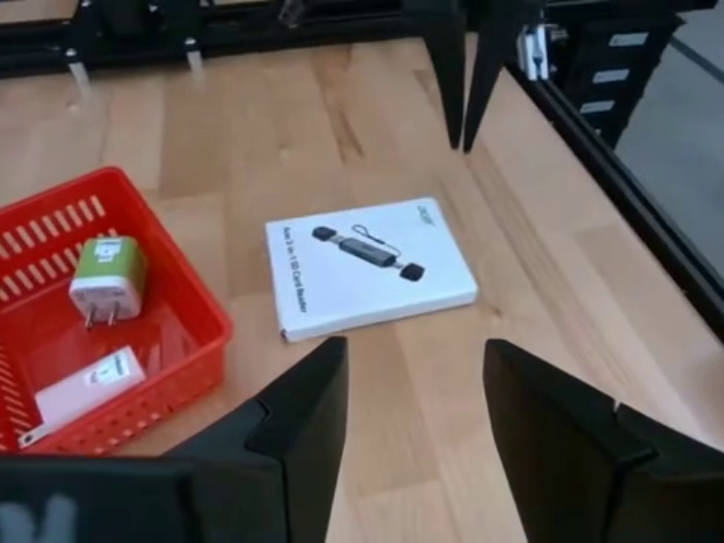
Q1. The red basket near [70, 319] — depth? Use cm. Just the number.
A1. 28.7

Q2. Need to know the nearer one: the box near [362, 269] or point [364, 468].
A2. point [364, 468]

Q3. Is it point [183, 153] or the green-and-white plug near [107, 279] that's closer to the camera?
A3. green-and-white plug near [107, 279]

